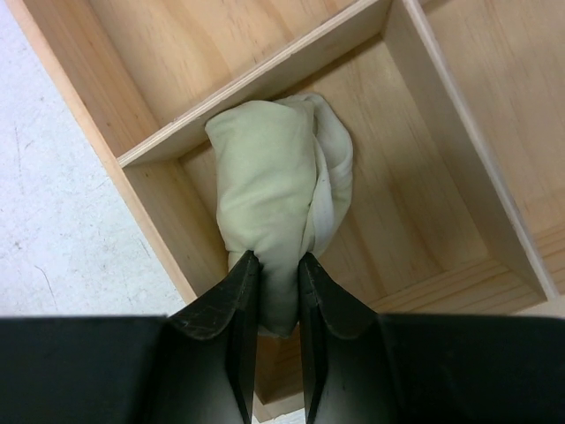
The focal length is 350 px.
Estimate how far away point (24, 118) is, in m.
0.18
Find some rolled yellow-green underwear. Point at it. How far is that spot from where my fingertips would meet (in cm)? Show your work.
Where the fingertips would meet: pixel (273, 254), depth ≈ 14.9 cm
Rolled yellow-green underwear: pixel (274, 189), depth ≈ 12.9 cm
Ahead = object depth − fingertip depth = 12.9 − 14.9 = -2.0 cm
Right of the fingertips ≈ 0.1 cm
Down from the fingertips ≈ -2.7 cm
Total distance = √(ahead² + right² + down²) = √((-2.0)² + 0.1² + (-2.7)²) = 3.4 cm
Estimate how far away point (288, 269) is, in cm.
13.1
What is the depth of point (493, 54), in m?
0.14
